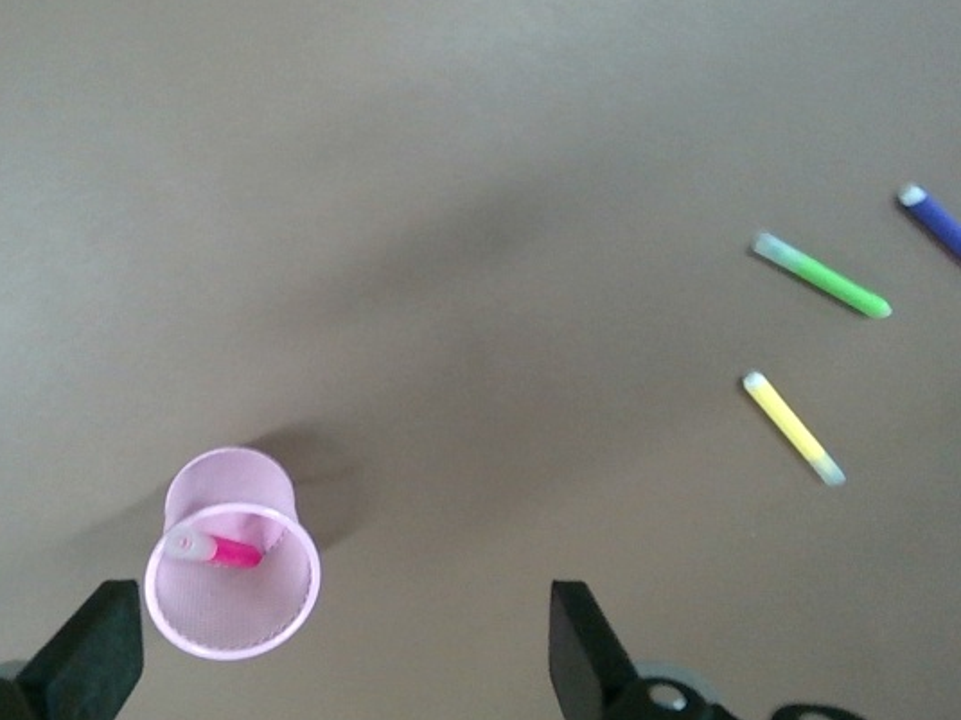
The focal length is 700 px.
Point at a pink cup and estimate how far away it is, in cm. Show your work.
Location: (225, 613)
Edges: (211, 657), (266, 456)
Span in the image = √((266 − 211)² + (657 − 456)²) = 208 px
Physical span ≈ 12.2 cm
Depth = focal length × physical span / span in the image = 700 × 12.2 / 208 = 41.1 cm
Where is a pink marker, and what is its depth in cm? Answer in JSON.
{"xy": [189, 544], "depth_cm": 34.8}
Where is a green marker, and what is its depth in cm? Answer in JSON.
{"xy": [800, 263], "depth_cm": 51.2}
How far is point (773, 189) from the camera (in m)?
0.505
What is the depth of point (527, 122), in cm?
45.1
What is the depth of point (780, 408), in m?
0.534
